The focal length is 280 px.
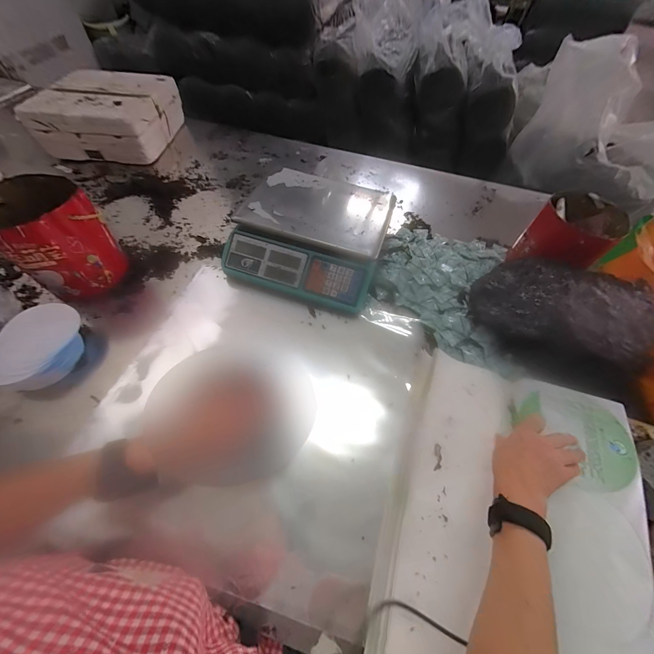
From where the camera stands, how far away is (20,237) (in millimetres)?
445

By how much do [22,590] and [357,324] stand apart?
0.518 metres

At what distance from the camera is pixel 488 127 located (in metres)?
1.224

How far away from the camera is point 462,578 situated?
0.367 meters

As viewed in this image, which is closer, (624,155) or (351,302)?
(351,302)

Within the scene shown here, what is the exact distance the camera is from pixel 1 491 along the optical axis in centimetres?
27.6

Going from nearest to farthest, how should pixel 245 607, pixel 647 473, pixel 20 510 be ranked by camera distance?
pixel 20 510 → pixel 245 607 → pixel 647 473

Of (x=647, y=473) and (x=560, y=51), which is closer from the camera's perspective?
(x=647, y=473)

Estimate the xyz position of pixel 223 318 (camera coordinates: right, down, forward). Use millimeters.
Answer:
(-216, -18, 581)

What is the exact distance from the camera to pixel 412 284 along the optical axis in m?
0.630

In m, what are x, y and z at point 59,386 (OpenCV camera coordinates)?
(-0.481, 0.107, 0.497)

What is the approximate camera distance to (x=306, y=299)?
1.961 feet

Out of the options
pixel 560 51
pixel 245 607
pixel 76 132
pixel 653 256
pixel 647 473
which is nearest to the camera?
pixel 245 607

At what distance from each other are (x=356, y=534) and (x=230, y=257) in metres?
0.560

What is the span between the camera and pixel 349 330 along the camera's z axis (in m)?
0.584

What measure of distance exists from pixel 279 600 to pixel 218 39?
1.709 meters

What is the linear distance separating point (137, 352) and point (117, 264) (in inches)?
8.47

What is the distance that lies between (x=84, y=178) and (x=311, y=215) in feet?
2.215

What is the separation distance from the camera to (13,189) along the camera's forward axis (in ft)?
1.687

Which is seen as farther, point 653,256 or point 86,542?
point 653,256

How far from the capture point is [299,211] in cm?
61.1

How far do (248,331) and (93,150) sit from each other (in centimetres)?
73.8

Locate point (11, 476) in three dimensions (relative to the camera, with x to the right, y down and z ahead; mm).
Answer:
(-329, 156, 289)
